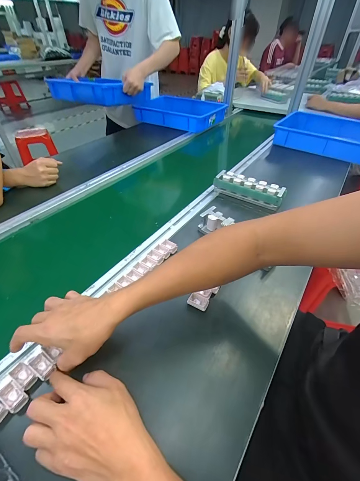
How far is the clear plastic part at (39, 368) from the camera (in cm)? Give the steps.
Edge pixels: (31, 357), (48, 378)
True size ≈ 3.9 cm
Apparent size = √((48 − 31)² + (378 − 357)²) = 27 px
Focal length ≈ 230 px
Depth = focal length × true size ÷ apparent size = 230 × 3.9 ÷ 27 = 33.2 cm
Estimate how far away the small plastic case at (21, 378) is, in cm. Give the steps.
Edge pixels: (15, 365), (33, 384)
True size ≈ 3.6 cm
Apparent size = √((33 − 15)² + (384 − 365)²) = 26 px
Depth = focal length × true size ÷ apparent size = 230 × 3.6 ÷ 26 = 31.8 cm
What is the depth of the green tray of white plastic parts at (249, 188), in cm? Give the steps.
Edge pixels: (214, 177), (282, 200)
True size ≈ 20.6 cm
Apparent size = √((282 − 214)² + (200 − 177)²) = 72 px
Depth = focal length × true size ÷ apparent size = 230 × 20.6 ÷ 72 = 65.8 cm
